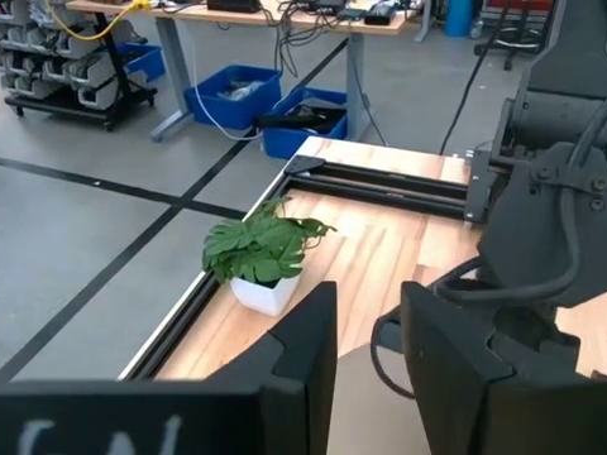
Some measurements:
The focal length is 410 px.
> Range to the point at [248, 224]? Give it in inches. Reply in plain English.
The distance between the lens and the point at [248, 224] is 18.4 inches.
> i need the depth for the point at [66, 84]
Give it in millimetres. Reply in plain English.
The point at [66, 84] sits 2913 millimetres from the camera.
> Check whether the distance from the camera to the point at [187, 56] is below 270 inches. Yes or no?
yes
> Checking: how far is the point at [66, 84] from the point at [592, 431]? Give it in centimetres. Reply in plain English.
The estimated distance from the point at [592, 431] to the point at [66, 84] is 346.1 centimetres.
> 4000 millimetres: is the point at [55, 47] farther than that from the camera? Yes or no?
no
